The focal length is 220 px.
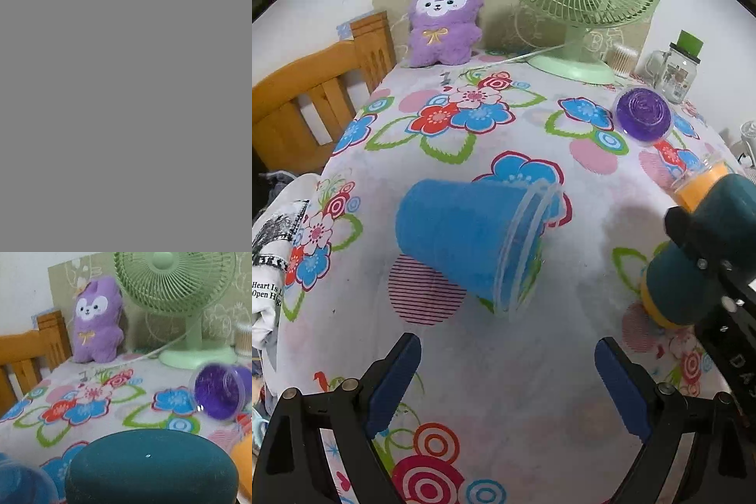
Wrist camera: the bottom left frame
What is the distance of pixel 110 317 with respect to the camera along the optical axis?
512mm

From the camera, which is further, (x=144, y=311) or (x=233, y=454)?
(x=144, y=311)

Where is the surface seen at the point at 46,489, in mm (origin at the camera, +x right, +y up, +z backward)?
(-72, -91, -163)

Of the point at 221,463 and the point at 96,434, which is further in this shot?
the point at 96,434

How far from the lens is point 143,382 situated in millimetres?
392

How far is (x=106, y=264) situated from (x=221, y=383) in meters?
0.450

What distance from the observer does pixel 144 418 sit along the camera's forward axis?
28.5 centimetres

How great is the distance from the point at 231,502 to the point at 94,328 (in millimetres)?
493

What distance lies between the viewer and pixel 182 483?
0.059 metres

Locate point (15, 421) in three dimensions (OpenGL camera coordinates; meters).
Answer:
(-0.197, -0.065, -0.345)

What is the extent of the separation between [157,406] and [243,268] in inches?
17.07

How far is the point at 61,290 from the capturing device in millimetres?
595

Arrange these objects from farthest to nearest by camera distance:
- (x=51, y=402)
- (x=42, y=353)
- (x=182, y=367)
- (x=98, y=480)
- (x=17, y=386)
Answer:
(x=17, y=386), (x=42, y=353), (x=182, y=367), (x=51, y=402), (x=98, y=480)

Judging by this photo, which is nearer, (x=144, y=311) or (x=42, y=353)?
(x=144, y=311)

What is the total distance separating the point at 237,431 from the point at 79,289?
522 mm

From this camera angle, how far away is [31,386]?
0.717 metres

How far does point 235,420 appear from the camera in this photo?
0.818 ft

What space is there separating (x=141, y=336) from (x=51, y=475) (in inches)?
17.99

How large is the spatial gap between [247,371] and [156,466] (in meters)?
0.253

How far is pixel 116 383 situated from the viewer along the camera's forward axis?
0.406 meters

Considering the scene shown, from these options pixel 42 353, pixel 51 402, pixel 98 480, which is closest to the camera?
pixel 98 480

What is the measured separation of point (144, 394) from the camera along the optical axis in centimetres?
34.8

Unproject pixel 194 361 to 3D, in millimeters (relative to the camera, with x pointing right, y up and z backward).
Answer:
(133, 35, -418)
